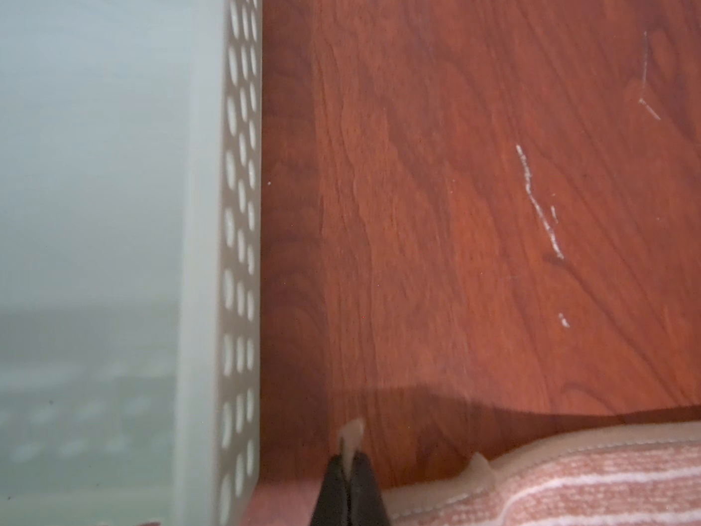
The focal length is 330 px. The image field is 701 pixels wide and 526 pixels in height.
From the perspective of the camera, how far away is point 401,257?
0.463 feet

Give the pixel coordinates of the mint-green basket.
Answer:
[200,227]

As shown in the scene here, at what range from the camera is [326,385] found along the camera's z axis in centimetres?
12.9

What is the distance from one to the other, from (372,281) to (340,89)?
84 millimetres

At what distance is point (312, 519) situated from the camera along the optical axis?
68 millimetres

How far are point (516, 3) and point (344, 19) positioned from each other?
0.087m

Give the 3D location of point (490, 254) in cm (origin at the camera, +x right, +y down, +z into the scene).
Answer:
(6.0, -0.3, 14.3)

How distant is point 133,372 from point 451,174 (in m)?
0.150

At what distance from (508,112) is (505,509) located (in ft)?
0.504

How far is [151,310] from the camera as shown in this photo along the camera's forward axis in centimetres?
13.1

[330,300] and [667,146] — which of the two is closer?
[330,300]

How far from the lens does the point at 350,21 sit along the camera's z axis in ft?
0.534

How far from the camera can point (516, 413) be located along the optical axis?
13.0 centimetres

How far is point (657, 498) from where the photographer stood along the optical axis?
4.74 inches

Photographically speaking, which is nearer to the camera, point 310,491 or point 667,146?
point 310,491

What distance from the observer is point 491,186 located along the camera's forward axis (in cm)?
15.0

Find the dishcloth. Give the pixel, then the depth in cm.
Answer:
[606, 496], 11.9 cm

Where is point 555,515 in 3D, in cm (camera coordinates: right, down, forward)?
(7.3, 8.5, 11.7)
